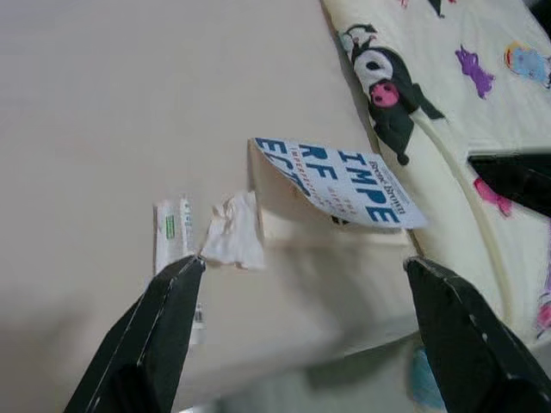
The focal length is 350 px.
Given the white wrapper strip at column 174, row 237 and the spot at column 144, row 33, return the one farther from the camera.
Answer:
The spot at column 144, row 33.
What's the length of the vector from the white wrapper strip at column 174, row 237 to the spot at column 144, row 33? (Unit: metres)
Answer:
About 0.273 metres.
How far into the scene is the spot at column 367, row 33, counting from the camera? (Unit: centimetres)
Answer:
About 55.4 centimetres.
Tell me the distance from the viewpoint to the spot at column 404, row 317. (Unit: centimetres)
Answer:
About 40.2 centimetres.
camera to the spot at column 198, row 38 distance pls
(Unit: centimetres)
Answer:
About 46.6 centimetres.
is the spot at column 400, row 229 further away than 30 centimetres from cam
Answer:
Yes.
